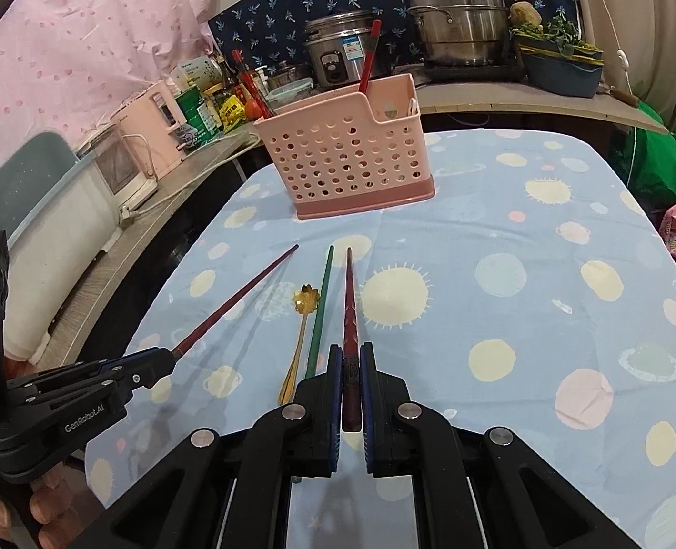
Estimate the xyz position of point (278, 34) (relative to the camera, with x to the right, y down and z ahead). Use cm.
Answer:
(-25.8, -98.3, 89.4)

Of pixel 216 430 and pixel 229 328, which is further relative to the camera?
pixel 229 328

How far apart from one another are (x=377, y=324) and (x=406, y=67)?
107.8 cm

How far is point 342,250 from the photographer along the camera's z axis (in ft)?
1.051

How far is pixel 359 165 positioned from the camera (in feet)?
1.054

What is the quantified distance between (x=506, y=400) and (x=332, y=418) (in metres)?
0.149

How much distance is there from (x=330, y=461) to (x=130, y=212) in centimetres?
60.3

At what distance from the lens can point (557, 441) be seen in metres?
0.126

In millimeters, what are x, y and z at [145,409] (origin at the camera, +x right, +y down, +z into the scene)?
(-218, 148, 252)

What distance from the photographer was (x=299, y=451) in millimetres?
64

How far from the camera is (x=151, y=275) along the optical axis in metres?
0.618

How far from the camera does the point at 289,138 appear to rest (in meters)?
0.310

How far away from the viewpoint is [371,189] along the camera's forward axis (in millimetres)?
342

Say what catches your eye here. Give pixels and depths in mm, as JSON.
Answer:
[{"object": "rice cooker", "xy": [351, 45], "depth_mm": 663}]

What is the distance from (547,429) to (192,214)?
2.537 feet

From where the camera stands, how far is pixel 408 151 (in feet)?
0.991

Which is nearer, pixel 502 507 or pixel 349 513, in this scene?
pixel 502 507
